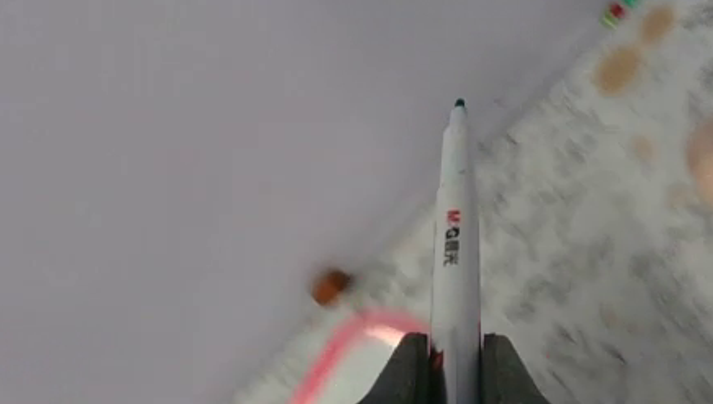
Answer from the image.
**Taking depth into account, what's the distance between the point at (233,28) and the point at (682,378)?**
0.349m

**Taking depth into account, what's the distance between the point at (12,118) and the point at (435,110)?**
0.292m

**Taking depth into account, what's the distance between the point at (321,79) and the point at (614,182)?**
0.217m

